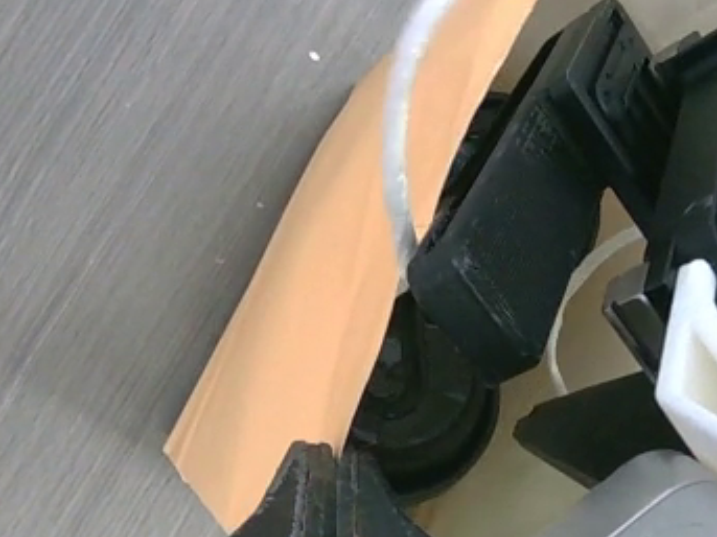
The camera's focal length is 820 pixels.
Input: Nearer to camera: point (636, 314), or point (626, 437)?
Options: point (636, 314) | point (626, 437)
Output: point (636, 314)
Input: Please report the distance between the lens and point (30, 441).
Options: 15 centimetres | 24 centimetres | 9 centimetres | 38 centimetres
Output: 38 centimetres
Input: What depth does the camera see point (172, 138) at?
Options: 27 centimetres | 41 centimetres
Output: 41 centimetres
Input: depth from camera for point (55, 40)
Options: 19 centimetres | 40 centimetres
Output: 40 centimetres
